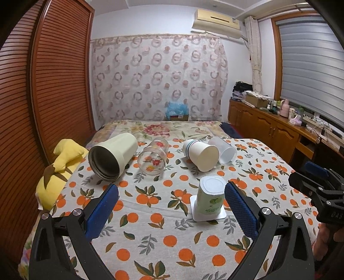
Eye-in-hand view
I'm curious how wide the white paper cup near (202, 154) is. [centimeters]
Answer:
6.2 cm
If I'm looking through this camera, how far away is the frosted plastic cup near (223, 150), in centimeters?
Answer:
32.8 cm
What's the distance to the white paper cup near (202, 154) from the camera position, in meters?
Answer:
0.301 m
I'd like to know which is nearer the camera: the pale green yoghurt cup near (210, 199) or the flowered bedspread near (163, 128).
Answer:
the pale green yoghurt cup
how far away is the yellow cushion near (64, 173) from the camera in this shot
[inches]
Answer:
16.3 in
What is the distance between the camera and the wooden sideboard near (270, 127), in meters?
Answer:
1.267 m
